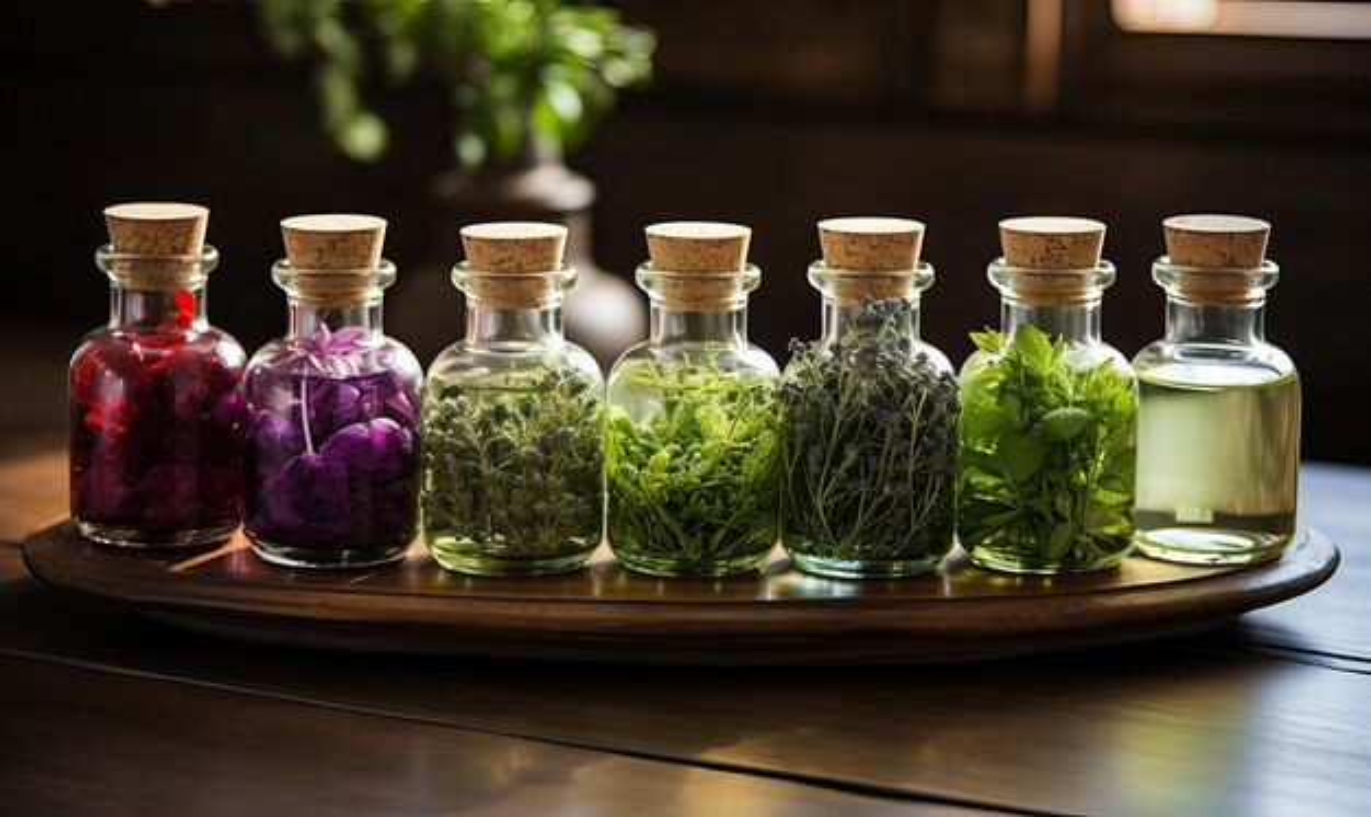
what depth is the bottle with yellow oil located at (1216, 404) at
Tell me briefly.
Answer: About 100.1 centimeters from the camera.
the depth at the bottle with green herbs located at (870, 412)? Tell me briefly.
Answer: Approximately 97.2 centimeters.
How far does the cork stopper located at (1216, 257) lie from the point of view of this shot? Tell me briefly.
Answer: About 100.5 centimeters.
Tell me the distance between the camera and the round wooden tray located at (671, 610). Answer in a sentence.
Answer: It's 96.5 centimeters away.
